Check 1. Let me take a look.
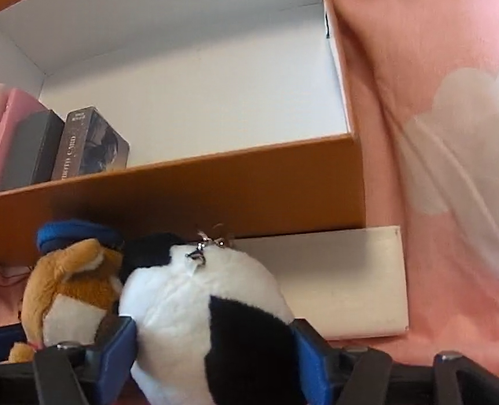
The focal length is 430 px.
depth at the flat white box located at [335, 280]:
229 mm
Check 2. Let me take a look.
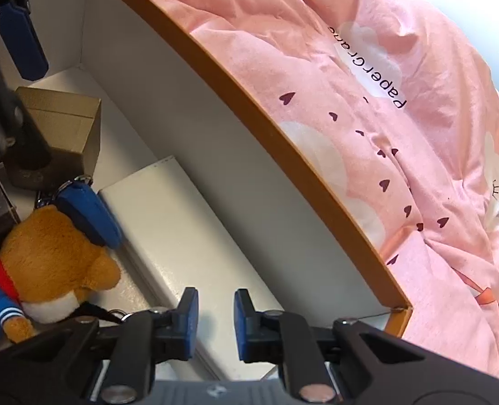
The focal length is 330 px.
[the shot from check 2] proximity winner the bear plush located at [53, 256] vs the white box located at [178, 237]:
the bear plush
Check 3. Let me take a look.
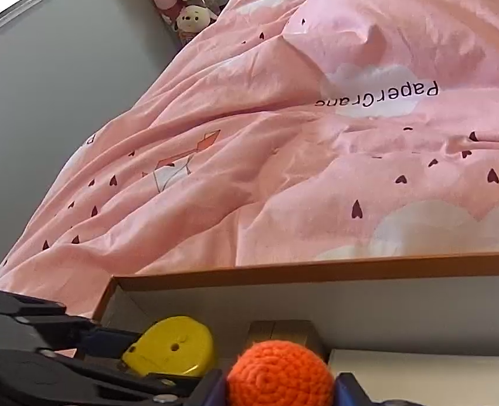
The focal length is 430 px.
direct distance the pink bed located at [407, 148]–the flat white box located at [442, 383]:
251 mm
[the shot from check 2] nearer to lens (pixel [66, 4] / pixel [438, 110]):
pixel [66, 4]
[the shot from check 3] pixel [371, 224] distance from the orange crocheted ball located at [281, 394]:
241 mm
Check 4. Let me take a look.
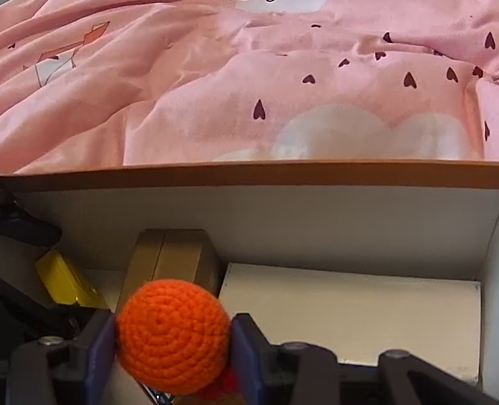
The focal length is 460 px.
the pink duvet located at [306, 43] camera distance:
414 mm
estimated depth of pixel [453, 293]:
244 mm
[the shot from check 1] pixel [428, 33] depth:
230 mm
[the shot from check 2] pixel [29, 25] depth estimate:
133 mm
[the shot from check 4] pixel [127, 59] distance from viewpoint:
423 mm
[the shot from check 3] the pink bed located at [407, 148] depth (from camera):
418 mm
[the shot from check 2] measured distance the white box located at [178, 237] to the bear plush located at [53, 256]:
83 mm
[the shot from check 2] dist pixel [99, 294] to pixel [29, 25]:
167 mm
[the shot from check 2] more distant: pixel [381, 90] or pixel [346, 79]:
pixel [381, 90]
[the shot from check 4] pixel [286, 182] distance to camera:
219 mm
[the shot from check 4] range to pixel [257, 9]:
524 mm
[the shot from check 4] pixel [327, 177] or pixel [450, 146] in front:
pixel [327, 177]
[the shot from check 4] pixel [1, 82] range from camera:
466 mm
